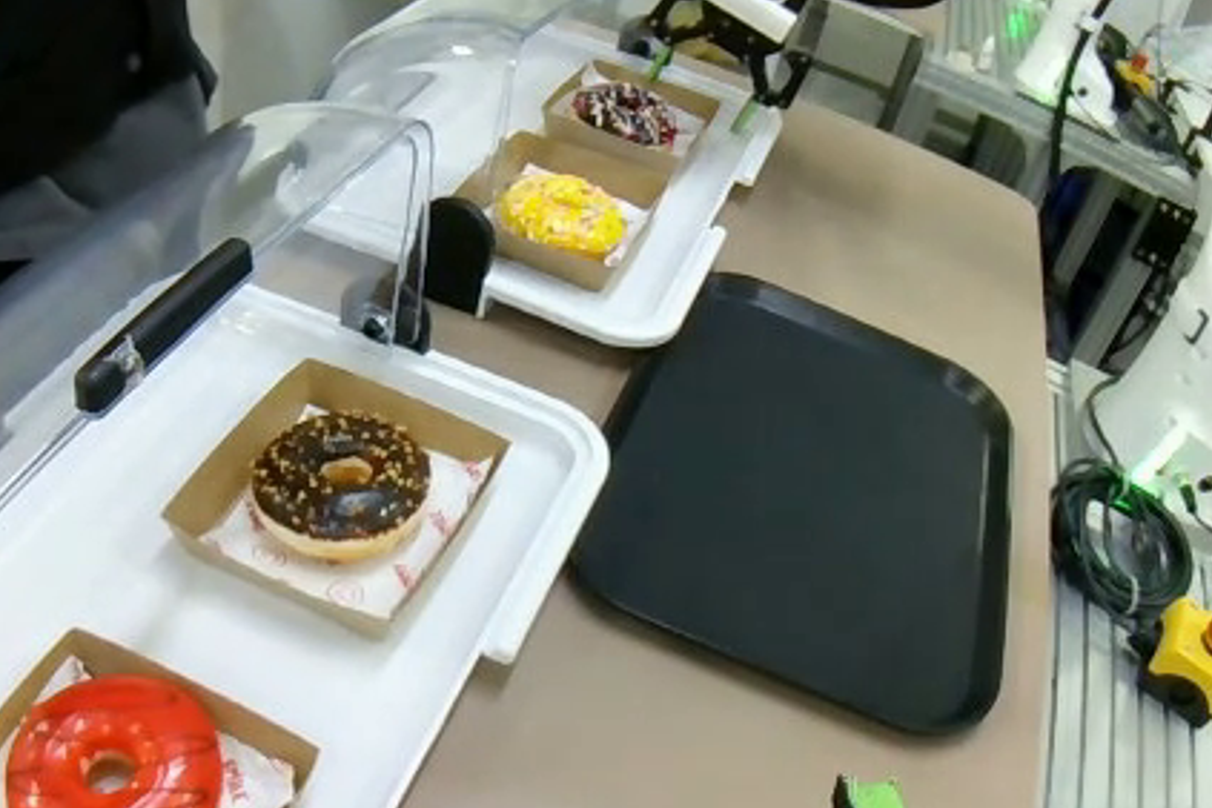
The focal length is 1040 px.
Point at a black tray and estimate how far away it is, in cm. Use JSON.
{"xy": [806, 508], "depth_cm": 61.7}
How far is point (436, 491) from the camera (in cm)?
55.8
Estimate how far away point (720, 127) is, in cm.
92.7
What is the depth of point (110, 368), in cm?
31.5
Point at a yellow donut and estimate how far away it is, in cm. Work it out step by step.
Position in the image: (563, 210)
Edge pixels: (503, 197), (623, 225)
Size in the image = sqrt((623 - 503)^2 + (225 - 197)^2) = 123 px
True size: about 8.9 cm
Distance from the camera = focal length * true size / size in the image = 1040 * 8.9 / 123 = 75.3 cm
